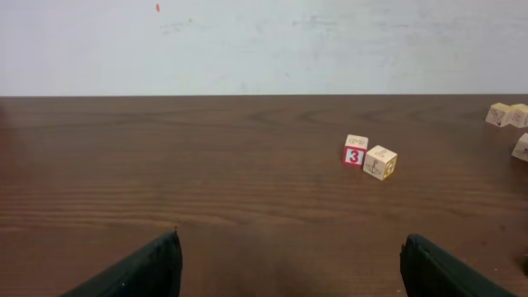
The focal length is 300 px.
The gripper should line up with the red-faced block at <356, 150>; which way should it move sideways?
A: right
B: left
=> A: right
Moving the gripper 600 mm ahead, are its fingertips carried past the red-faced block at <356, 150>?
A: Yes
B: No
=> A: Yes
